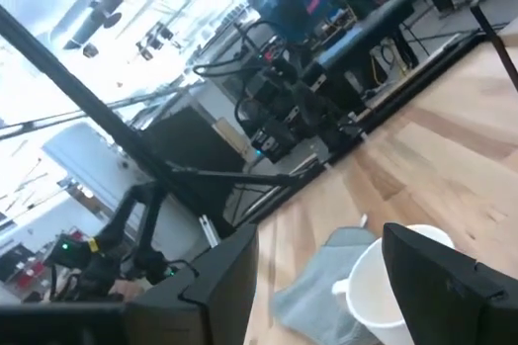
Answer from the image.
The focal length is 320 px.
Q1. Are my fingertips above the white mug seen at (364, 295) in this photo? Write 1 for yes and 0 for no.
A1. 1

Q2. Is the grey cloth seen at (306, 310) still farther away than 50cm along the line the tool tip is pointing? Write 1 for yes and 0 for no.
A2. 0

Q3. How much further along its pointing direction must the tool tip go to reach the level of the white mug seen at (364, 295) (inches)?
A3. About 4.1in

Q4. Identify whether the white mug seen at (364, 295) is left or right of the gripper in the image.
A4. Right

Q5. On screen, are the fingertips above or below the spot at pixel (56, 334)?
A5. Above

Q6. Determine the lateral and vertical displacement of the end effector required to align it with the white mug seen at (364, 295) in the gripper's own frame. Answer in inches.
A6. Right 1.8in / down 4.4in

